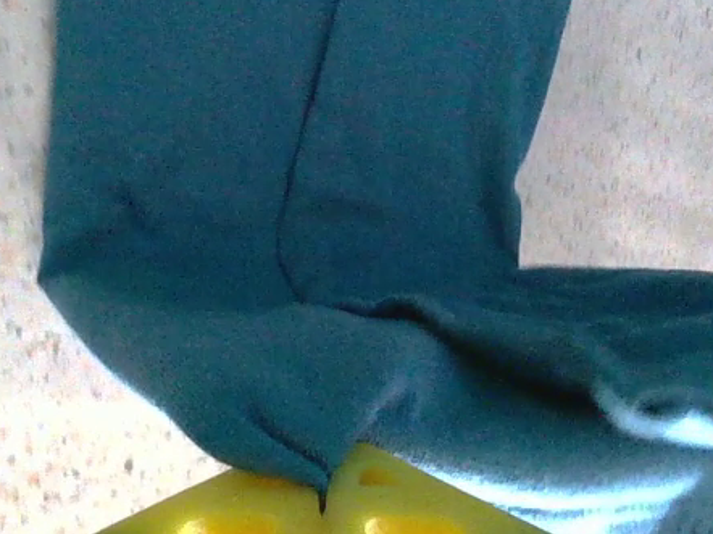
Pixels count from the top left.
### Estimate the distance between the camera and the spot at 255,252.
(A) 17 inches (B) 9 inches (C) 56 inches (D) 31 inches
(B) 9 inches

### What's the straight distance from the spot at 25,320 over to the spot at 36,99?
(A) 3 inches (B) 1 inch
(A) 3 inches

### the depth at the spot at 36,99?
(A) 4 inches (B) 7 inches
(B) 7 inches

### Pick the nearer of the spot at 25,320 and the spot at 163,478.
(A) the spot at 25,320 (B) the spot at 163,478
(A) the spot at 25,320

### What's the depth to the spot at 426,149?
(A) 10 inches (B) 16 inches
(A) 10 inches

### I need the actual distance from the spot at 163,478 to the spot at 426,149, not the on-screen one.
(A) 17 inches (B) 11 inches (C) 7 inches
(C) 7 inches

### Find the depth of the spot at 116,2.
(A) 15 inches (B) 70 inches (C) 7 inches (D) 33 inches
(C) 7 inches

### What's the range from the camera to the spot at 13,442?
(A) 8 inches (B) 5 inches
(A) 8 inches

